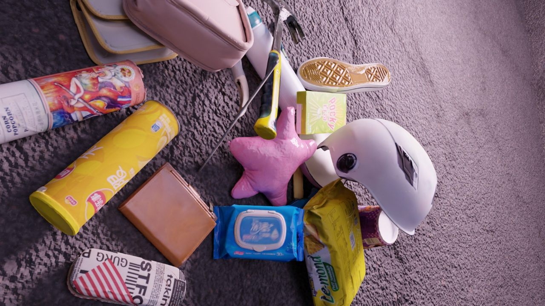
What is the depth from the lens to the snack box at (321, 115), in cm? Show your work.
Opposite edges: (296, 112), (346, 112)
Actual size parallel to the image plane ≈ 10.4 cm
Apparent size = 346 - 296 = 50 px
Focal length ≈ 390 px
Depth = focal length × actual size / apparent size = 390 × 10.4 / 50 = 81.1 cm
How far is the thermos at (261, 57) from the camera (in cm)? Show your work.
Opposite edges: (246, 7), (300, 91)
Actual size parallel to the image plane ≈ 20.2 cm
Apparent size = √((300 - 246)² + (91 - 7)²) = 100 px
Depth = focal length × actual size / apparent size = 390 × 20.2 / 100 = 78.8 cm
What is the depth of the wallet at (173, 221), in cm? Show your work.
Opposite edges: (141, 185), (199, 245)
Actual size parallel to the image plane ≈ 13.1 cm
Apparent size = √((199 - 141)² + (245 - 185)²) = 83 px
Depth = focal length × actual size / apparent size = 390 × 13.1 / 83 = 61.6 cm
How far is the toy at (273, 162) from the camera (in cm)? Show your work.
Opposite edges: (286, 107), (285, 205)
Actual size parallel to the image plane ≈ 17.9 cm
Apparent size = √((286 - 285)² + (205 - 107)²) = 98 px
Depth = focal length × actual size / apparent size = 390 × 17.9 / 98 = 71.2 cm
